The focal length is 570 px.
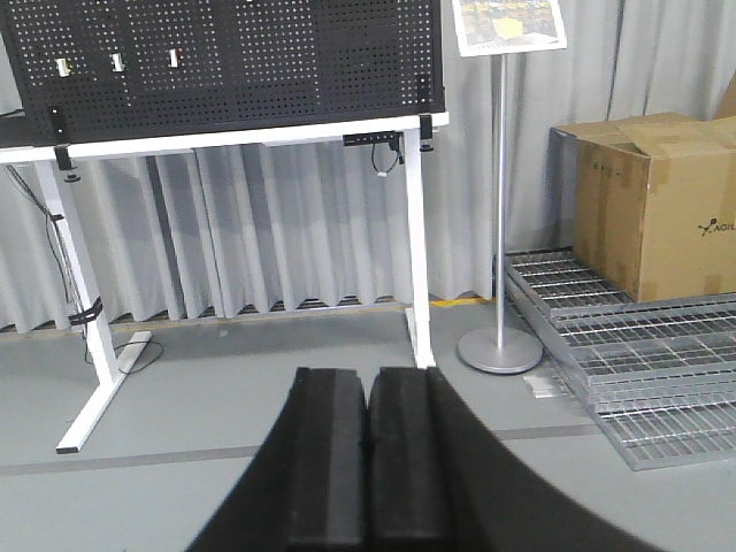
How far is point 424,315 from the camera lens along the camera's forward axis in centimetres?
183.8

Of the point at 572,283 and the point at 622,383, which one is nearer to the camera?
the point at 622,383

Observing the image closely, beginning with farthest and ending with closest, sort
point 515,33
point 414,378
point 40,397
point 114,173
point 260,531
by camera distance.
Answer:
1. point 114,173
2. point 40,397
3. point 515,33
4. point 414,378
5. point 260,531

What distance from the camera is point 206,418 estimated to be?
1712 mm

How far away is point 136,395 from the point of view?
1.870 metres

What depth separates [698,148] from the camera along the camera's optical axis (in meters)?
1.615

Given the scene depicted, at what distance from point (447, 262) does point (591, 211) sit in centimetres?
56.3

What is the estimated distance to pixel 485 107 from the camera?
2026 mm

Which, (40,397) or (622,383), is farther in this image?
(40,397)

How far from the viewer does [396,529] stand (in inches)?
3.01

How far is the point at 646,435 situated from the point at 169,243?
1.719 meters

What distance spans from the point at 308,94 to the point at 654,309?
1.221 meters

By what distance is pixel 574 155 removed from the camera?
7.443ft

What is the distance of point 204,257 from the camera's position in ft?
7.312

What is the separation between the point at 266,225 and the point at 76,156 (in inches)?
35.10

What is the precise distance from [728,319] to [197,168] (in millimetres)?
1841

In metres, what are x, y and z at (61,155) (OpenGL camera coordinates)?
(-0.722, 0.242, -1.359)

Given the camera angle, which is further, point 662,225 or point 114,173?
point 114,173

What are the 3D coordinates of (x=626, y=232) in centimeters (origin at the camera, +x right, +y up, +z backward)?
(78.7, 7.6, -174.1)

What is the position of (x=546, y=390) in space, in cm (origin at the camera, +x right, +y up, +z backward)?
(53.6, -39.6, -170.7)

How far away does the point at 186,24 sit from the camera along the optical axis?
1.300 m

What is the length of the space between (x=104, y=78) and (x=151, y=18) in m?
0.178

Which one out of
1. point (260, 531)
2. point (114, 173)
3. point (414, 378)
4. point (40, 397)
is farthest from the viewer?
point (114, 173)
